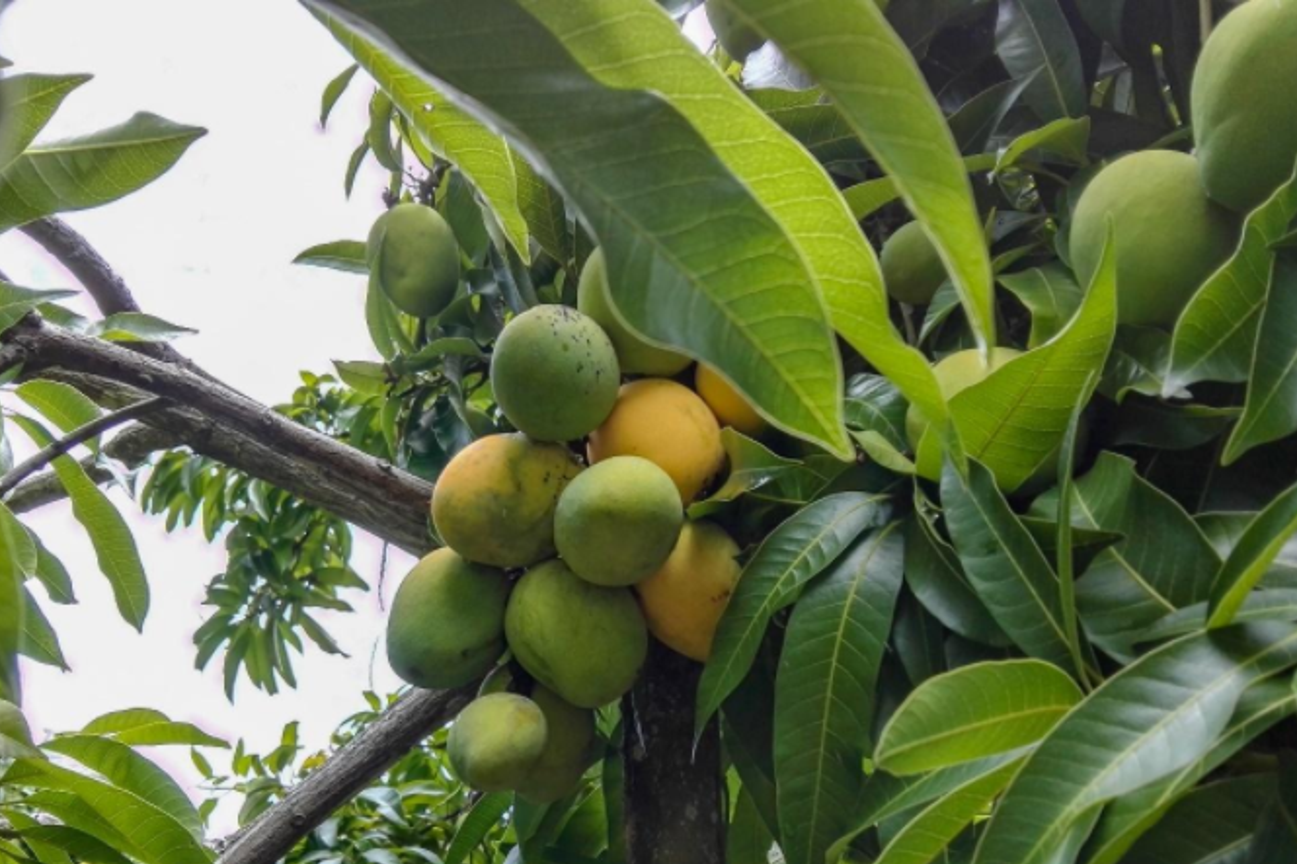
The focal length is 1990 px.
What is the longest measurement of the cluster of mangoes at (566, 529), in metres? Round it. Answer in a sentence.
Judging from the image, the cluster of mangoes at (566, 529) is about 0.30 metres long.
Teleop here, how wide is the cluster of mangoes at (566, 529) so I can set the jaws, in metres? Round it. Answer in a sentence.
To fit around the cluster of mangoes at (566, 529), the fingers should spread 0.17 metres.
Does the small green fruit at (576, 634) measure wider than 0.1 metres across? (yes/no)
no
0.2 metres of clearance, enough for the unripe green mango at (1151, 233)? (yes/no)
yes
